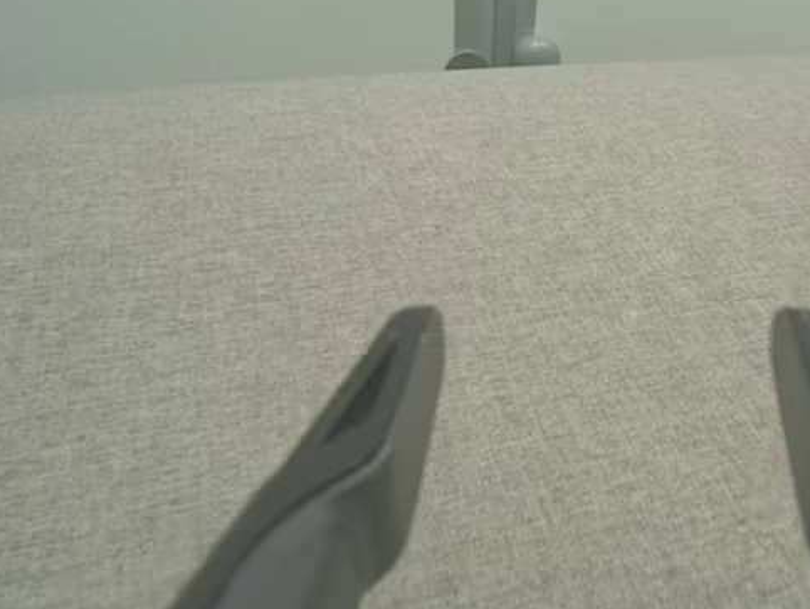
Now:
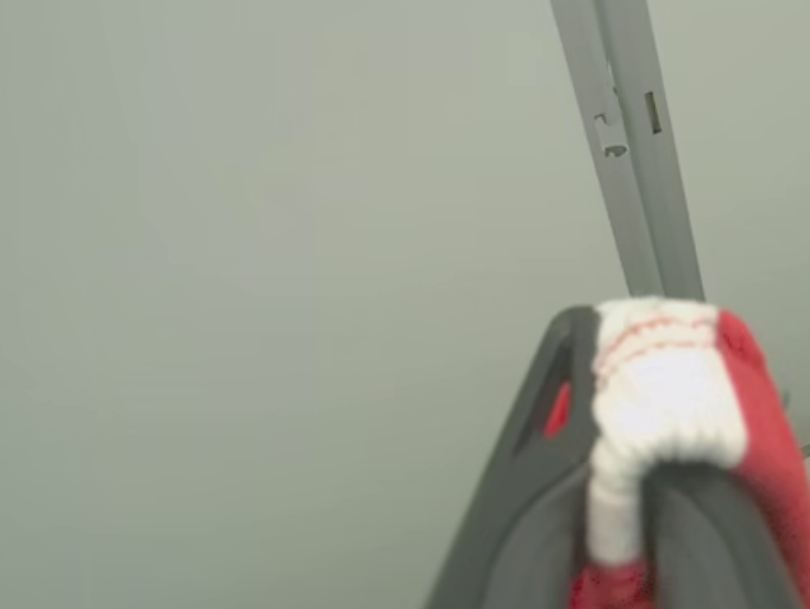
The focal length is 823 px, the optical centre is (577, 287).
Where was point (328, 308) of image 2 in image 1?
out of view
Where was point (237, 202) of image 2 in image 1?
out of view
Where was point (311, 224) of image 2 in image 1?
out of view
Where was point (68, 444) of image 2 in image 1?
out of view
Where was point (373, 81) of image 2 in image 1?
out of view
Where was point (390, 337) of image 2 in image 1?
out of view
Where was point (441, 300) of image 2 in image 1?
out of view
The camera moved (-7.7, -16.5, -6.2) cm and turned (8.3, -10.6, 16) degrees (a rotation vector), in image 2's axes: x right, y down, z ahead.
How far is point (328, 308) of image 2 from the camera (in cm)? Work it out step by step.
In image 1: out of view, so can't triangulate
Estimated depth ≈ 61.4 cm
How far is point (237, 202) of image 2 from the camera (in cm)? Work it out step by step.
In image 1: out of view, so can't triangulate
Estimated depth ≈ 56.2 cm
